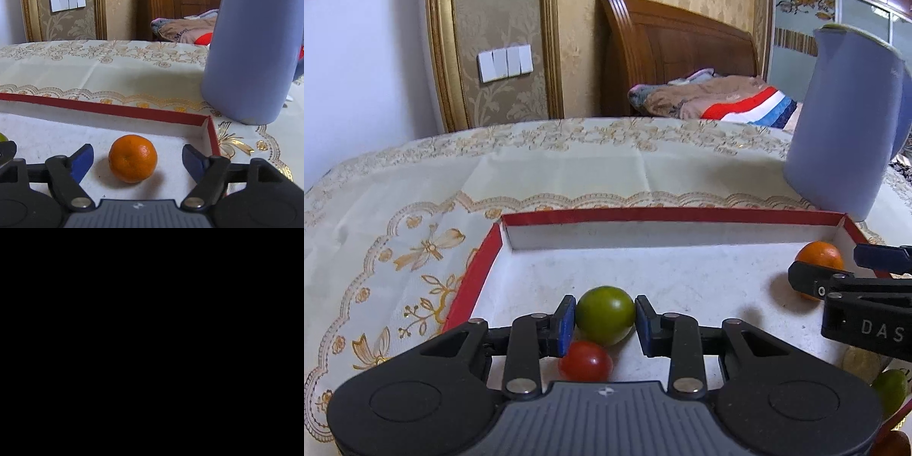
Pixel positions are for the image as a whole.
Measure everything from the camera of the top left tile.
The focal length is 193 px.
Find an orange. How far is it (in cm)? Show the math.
Location: (132, 158)
Endpoints: (109, 149), (154, 168)
Size in pixels = √((154 - 109)² + (168 - 149)²) = 49 px
True size ≈ 4.4 cm
Depth = focal length × true size / size in pixels = 193 × 4.4 / 49 = 17.3 cm
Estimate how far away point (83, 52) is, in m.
0.445
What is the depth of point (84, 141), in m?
0.213
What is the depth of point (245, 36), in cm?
20.8
